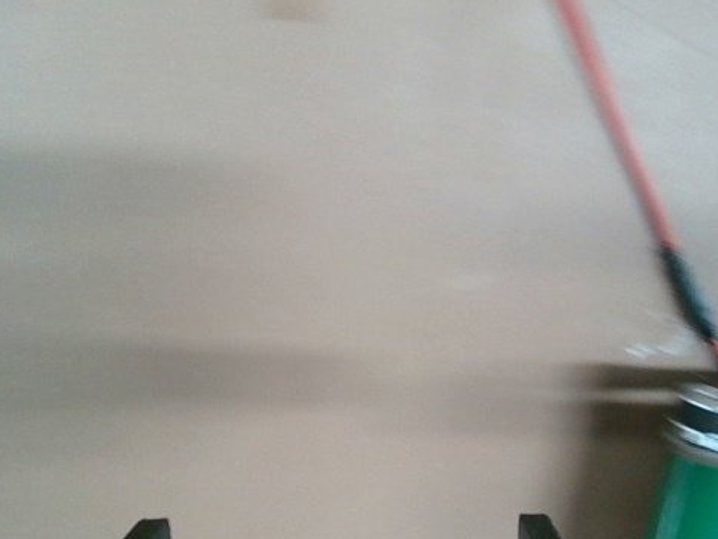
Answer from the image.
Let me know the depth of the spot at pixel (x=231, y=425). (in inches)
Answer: 11.7 inches
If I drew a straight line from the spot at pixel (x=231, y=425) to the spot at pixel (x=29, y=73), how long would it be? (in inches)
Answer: 7.1 inches
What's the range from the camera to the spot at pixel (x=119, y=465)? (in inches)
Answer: 11.7 inches
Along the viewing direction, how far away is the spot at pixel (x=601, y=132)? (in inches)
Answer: 10.9 inches
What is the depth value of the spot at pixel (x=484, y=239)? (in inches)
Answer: 11.2 inches
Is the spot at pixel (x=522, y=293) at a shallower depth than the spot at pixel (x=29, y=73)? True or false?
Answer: false
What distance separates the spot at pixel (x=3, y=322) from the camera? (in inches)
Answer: 10.8 inches
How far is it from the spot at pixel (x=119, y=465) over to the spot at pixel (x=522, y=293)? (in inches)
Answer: 8.7 inches
